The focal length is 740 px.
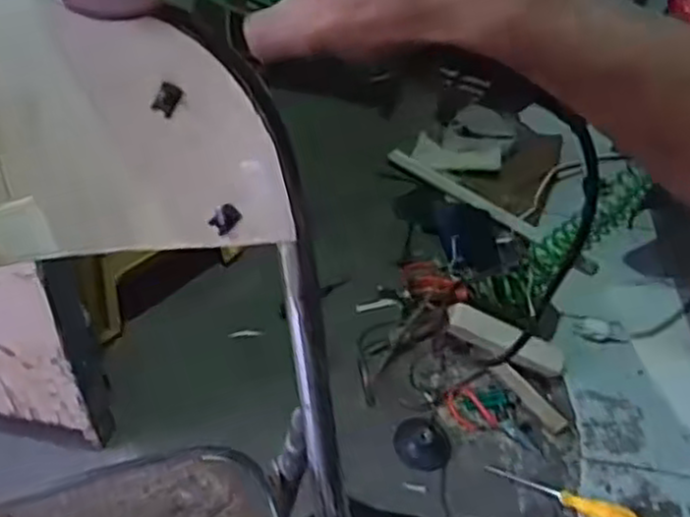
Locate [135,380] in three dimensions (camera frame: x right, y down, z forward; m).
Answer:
(-0.332, 0.194, 1.168)

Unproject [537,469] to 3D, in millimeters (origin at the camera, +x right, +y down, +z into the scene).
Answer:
(281, 309, 1080)

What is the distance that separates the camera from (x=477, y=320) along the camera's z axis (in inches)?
45.12

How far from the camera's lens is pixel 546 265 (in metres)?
1.320

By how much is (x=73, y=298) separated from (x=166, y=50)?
564 millimetres

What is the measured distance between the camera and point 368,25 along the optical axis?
30.5 centimetres

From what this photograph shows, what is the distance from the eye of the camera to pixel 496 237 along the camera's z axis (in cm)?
142.9

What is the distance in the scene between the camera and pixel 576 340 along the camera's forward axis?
126.5 centimetres

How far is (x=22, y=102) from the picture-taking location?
0.412m

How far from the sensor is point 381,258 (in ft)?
4.689

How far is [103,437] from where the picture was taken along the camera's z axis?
40.44 inches

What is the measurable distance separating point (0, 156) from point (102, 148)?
57 millimetres

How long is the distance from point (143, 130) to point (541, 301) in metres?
0.969

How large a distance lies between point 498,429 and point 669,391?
0.307 meters

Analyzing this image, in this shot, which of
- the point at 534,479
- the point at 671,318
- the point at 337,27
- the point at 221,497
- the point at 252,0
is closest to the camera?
the point at 337,27

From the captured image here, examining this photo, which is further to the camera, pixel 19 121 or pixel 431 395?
pixel 431 395

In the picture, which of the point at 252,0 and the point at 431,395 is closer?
the point at 252,0

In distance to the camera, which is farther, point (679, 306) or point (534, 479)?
point (679, 306)

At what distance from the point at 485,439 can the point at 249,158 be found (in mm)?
810

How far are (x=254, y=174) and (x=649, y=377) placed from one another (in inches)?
39.79

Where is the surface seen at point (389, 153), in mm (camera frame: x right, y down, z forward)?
(96, -224, 1576)

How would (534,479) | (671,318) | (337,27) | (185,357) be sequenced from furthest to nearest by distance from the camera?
(671,318) > (185,357) > (534,479) > (337,27)

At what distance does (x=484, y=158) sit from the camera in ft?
5.127
